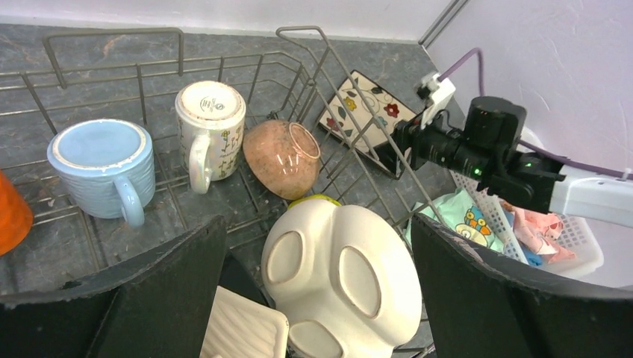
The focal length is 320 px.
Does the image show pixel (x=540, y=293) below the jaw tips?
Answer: Yes.
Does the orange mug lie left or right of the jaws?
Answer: Left.
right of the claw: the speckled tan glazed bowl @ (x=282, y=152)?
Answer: No.
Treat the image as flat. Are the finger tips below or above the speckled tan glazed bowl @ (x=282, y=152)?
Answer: Below.
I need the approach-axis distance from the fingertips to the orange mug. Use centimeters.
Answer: 11 centimetres.
